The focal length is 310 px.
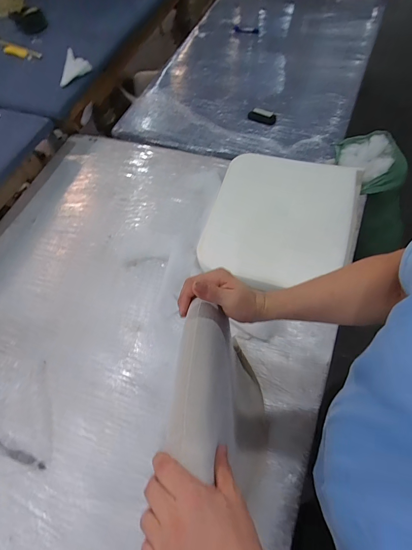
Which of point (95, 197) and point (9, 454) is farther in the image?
point (95, 197)

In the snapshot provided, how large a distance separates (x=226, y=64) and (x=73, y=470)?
1653 mm

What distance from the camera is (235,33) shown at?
1.547 metres

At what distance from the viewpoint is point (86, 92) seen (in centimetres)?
134.2

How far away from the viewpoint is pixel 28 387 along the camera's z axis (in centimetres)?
80.6

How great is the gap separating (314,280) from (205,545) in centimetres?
34.4

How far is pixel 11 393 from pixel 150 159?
0.886 m

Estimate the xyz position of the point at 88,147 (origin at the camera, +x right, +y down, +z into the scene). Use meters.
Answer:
(-0.489, -0.527, 1.283)

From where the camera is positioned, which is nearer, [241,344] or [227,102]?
[241,344]

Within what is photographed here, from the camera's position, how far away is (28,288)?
38.84 inches

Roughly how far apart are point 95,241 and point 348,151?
3.016 feet

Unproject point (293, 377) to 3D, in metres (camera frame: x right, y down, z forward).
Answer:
(0.217, 0.255, 0.767)

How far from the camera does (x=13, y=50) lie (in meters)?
1.384

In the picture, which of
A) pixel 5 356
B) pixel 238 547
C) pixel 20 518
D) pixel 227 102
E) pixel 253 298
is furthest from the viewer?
pixel 227 102

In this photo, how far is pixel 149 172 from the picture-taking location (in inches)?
45.21

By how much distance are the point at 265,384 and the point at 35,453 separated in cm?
57.6

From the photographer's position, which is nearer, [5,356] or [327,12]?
[5,356]

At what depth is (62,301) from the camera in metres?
0.941

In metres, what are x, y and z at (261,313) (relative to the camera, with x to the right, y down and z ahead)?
(0.084, 0.059, 0.470)

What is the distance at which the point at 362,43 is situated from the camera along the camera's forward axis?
1.338m

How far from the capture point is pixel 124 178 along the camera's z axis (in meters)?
1.151

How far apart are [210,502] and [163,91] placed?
152.6 centimetres

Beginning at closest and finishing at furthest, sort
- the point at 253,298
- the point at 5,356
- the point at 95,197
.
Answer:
1. the point at 253,298
2. the point at 5,356
3. the point at 95,197
